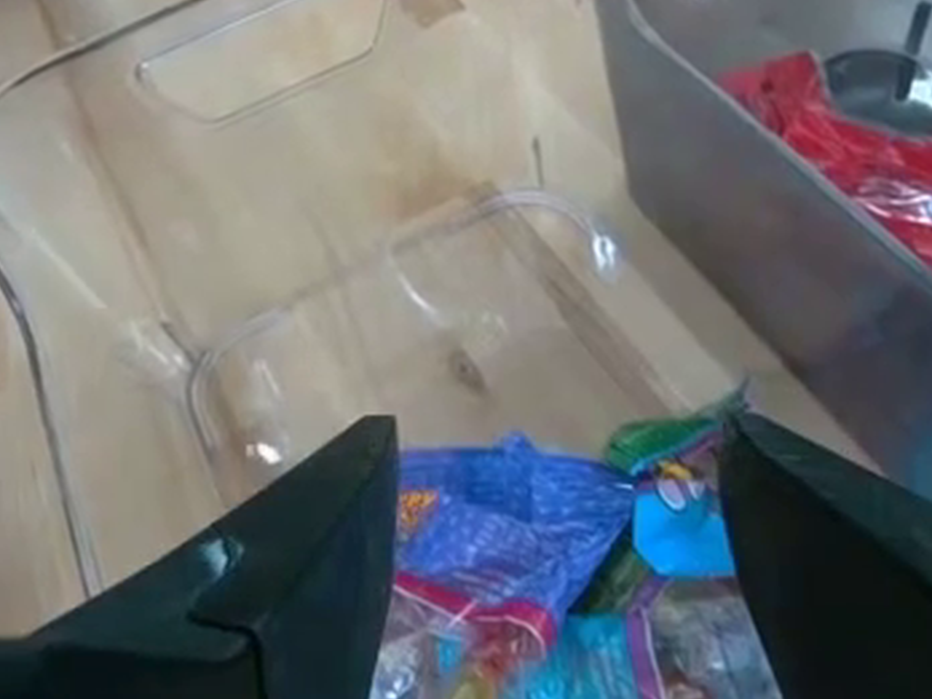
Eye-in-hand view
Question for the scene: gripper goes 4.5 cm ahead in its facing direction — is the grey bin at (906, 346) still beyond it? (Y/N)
Y.

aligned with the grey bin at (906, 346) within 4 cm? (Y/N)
N.

